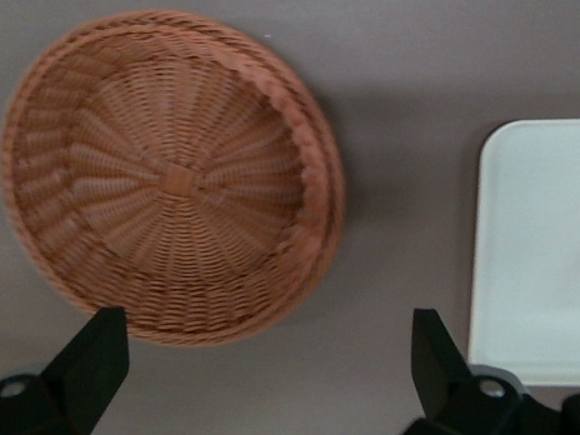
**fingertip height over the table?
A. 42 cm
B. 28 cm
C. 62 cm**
B

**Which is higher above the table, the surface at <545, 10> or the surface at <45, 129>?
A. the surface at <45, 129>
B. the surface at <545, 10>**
A

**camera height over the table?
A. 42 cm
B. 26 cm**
A

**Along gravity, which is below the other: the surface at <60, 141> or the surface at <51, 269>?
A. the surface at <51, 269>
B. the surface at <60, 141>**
B

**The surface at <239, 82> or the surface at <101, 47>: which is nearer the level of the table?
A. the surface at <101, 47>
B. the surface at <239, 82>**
B

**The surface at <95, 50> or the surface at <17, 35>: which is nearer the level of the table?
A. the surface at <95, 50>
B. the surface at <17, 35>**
B

